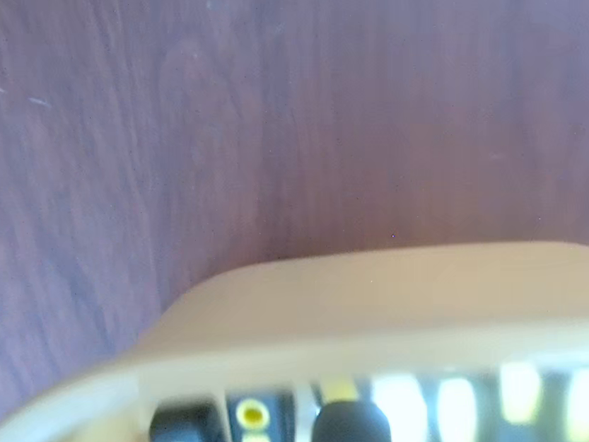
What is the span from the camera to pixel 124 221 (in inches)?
5.24

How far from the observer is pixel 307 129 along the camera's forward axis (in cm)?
11.9

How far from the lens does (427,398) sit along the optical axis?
0.122 m

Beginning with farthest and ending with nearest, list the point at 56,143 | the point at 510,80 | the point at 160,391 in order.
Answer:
the point at 56,143 > the point at 510,80 > the point at 160,391

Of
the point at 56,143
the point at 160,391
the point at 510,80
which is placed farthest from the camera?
the point at 56,143

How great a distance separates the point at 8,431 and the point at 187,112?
0.075 meters

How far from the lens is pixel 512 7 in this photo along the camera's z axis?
10.4 centimetres

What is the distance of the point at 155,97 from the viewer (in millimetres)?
123

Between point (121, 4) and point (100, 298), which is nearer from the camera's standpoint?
point (121, 4)

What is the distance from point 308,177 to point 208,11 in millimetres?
43

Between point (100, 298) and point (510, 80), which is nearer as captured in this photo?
point (510, 80)

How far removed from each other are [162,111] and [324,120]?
4.1 centimetres

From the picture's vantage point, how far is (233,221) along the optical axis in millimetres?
129

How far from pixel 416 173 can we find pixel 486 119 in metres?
0.021

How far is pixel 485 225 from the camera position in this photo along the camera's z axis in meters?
0.119

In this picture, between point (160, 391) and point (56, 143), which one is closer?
point (160, 391)

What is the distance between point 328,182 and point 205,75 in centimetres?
3.9

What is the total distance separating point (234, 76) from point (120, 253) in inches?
2.16

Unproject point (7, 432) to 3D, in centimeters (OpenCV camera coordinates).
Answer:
(-3.8, 2.7, 7.0)

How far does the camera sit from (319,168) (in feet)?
0.399

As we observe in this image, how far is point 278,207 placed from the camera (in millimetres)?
126

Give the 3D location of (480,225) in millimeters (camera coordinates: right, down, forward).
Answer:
(49, 1, 120)

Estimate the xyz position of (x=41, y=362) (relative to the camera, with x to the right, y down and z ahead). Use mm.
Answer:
(-72, 38, 149)
